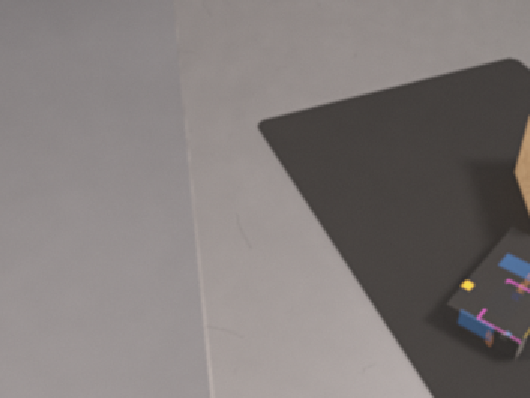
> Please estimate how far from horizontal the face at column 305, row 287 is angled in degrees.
0
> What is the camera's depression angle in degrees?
42
